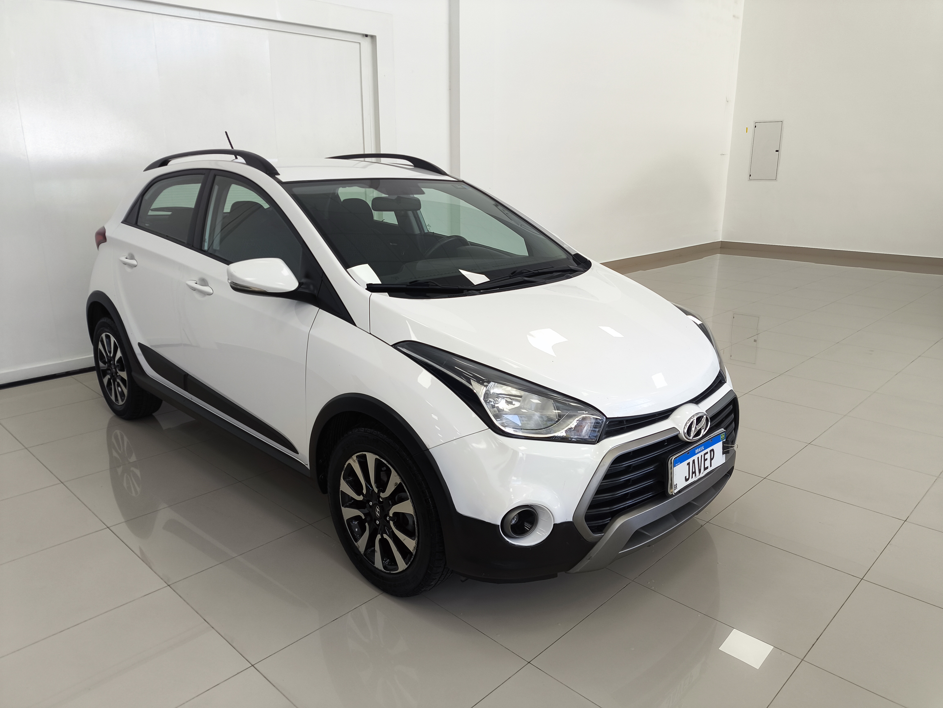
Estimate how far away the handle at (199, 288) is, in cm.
297.4
